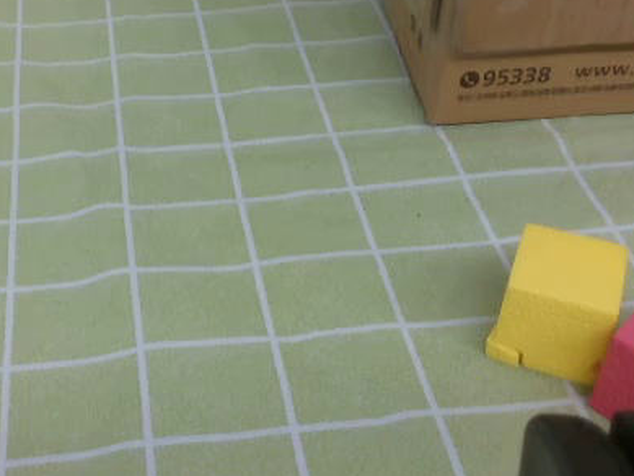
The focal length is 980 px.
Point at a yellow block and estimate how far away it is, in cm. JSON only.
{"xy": [561, 308], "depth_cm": 32.8}
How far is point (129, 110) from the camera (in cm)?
48.3
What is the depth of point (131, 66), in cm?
51.3
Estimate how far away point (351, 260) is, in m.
0.396
